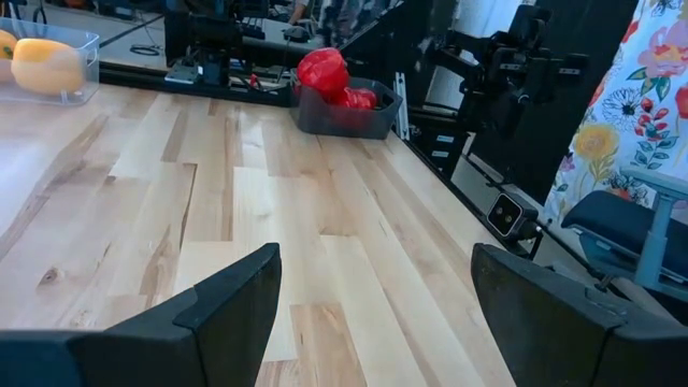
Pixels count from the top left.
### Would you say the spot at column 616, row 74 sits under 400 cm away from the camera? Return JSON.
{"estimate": true}

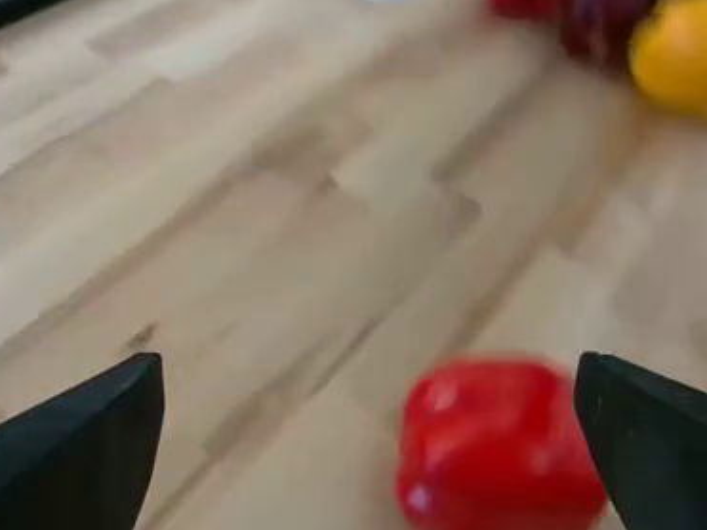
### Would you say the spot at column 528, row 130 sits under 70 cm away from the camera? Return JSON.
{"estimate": true}

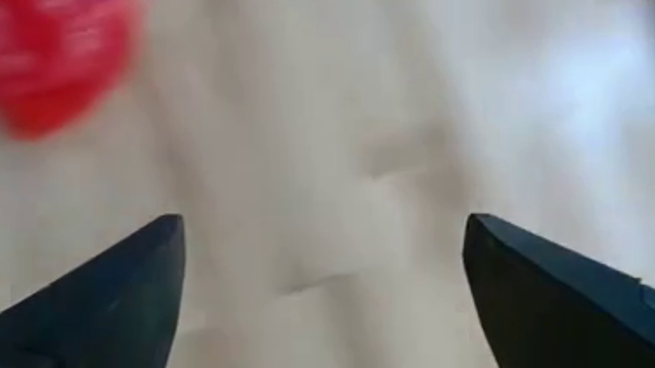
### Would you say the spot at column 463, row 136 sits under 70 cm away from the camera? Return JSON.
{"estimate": true}

